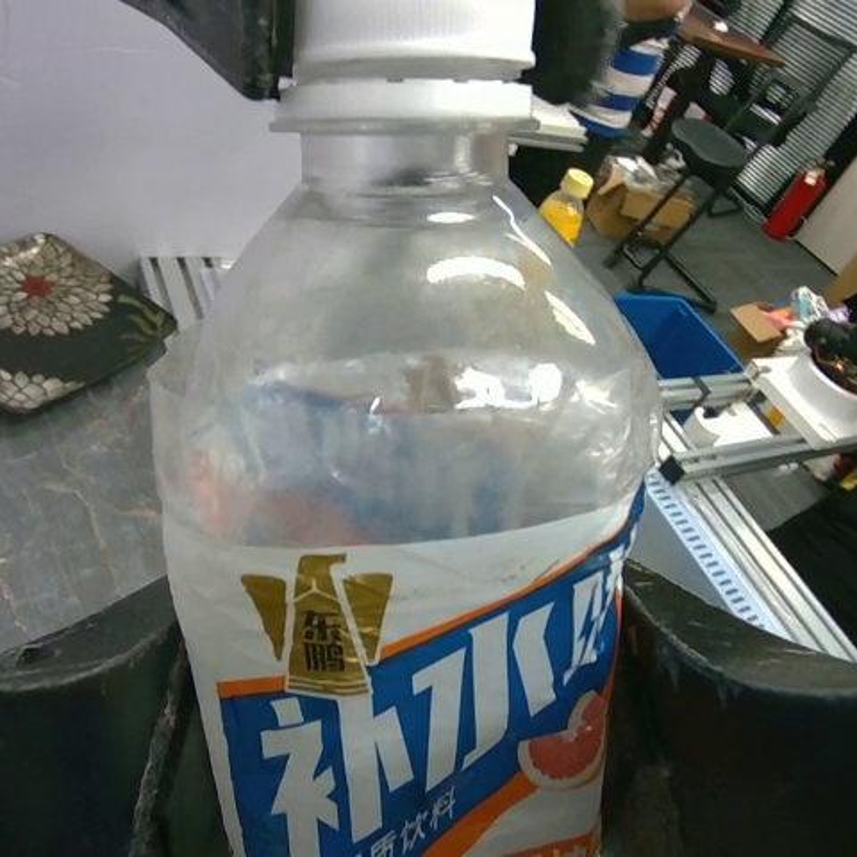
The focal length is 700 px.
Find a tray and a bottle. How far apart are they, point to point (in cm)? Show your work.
Tray: pixel (24, 320), depth ≈ 65.0 cm
Bottle: pixel (407, 406), depth ≈ 6.9 cm
Difference across the image ≈ 38.7 cm
Depth difference = 65.0 - 6.9 = 58.1 cm
Distance = sqrt(difference across the image^2 + depth difference^2) = sqrt(38.7^2 + 58.1^2) = 69.8 cm
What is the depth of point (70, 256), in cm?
71.2
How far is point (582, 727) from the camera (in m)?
0.08
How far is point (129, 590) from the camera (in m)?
0.52
